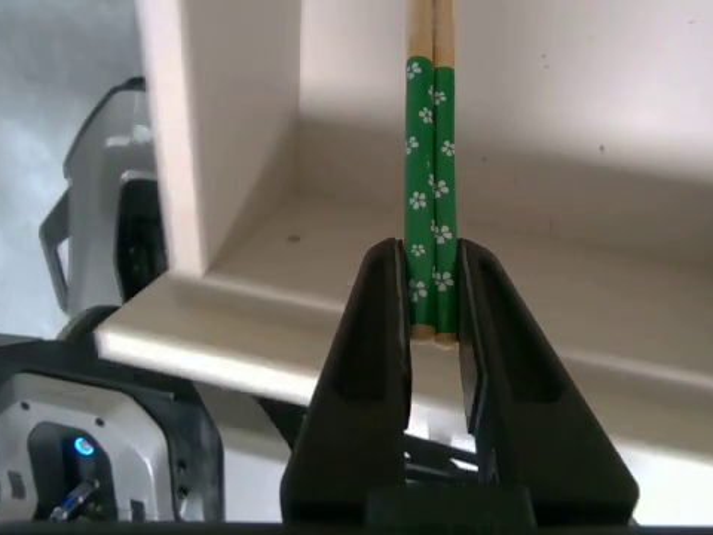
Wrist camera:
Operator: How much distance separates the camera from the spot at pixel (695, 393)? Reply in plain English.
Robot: From where the picture was taken, the spot at pixel (695, 393) is about 216 mm away.
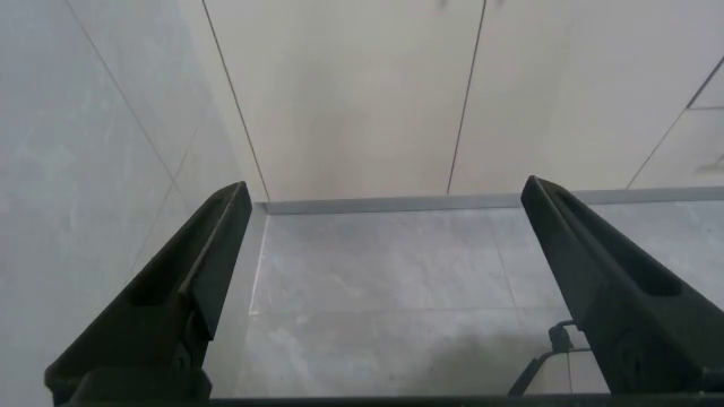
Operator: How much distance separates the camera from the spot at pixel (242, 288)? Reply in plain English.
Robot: From where the picture was taken, the spot at pixel (242, 288) is about 724 mm away.
